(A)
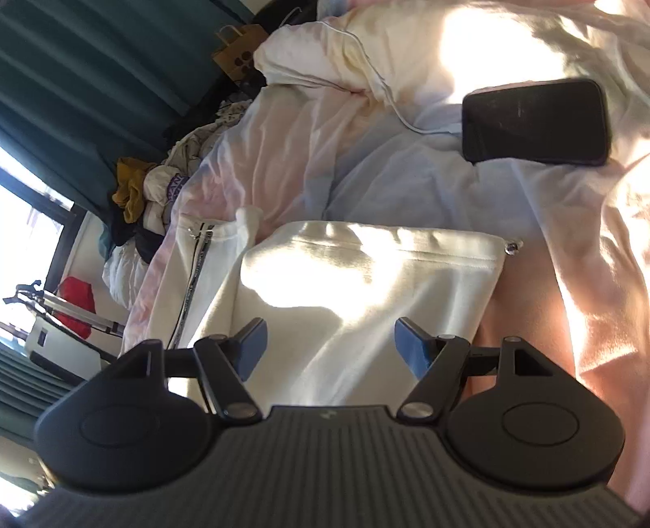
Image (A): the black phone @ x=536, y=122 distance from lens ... 8 inches.
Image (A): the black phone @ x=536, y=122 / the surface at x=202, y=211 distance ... 19 inches.
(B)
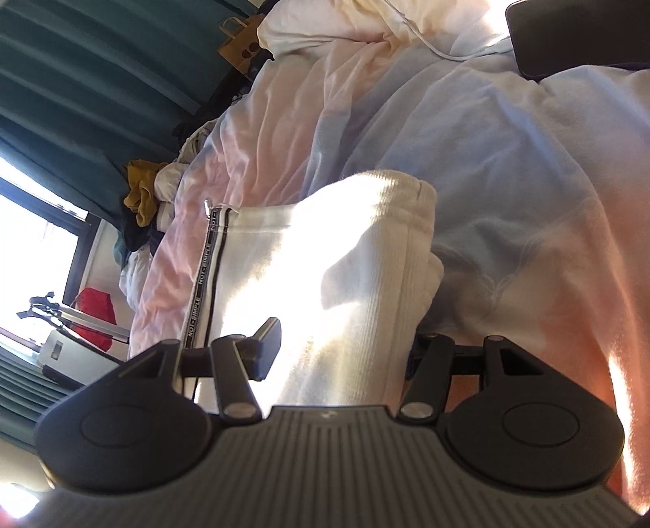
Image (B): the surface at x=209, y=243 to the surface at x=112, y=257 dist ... 55 inches.
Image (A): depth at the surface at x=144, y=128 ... 47 inches.
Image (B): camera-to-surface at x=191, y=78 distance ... 48 inches.
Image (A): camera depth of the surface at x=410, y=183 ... 11 inches.
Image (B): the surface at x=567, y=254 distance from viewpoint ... 4 inches.
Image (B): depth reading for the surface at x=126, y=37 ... 38 inches.
